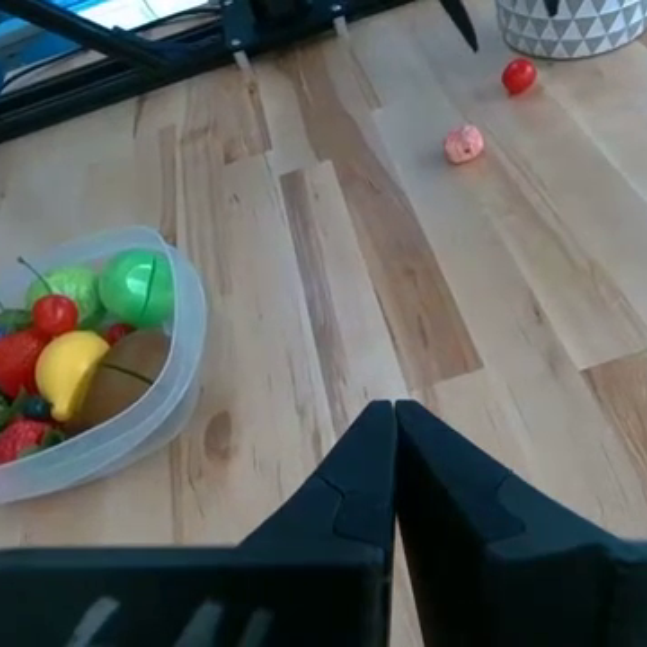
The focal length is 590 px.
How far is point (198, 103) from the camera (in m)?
0.589
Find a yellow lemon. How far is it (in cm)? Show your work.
Position in the image: (74, 351)
Endpoints: (49, 402), (85, 331)
Size in pixels = sqrt((85 - 49)^2 + (402 - 331)^2) = 80 px
Real size ≈ 4.3 cm
Distance from the camera = focal length * real size / size in pixels = 590 * 4.3 / 80 = 31.7 cm
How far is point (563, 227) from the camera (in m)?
0.373
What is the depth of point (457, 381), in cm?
31.9
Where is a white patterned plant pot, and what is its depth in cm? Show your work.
Position in the image: (570, 35)
Endpoints: (500, 29), (644, 29)
Size in pixels = 644 - 500 = 144 px
Real size ≈ 11.5 cm
Distance from the camera = focal length * real size / size in pixels = 590 * 11.5 / 144 = 47.1 cm
